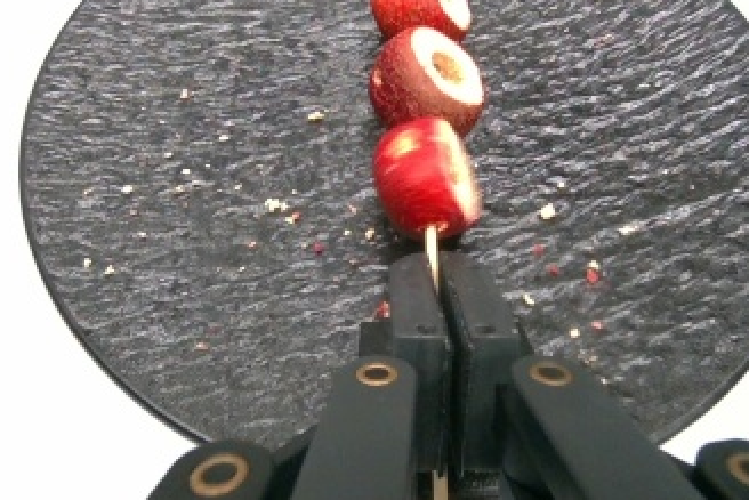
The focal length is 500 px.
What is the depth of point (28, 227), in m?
0.114
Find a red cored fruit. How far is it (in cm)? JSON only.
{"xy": [425, 76], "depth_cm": 10.9}
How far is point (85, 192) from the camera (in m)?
0.122
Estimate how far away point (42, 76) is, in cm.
13.2
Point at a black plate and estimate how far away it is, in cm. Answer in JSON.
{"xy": [638, 133], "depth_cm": 14.4}
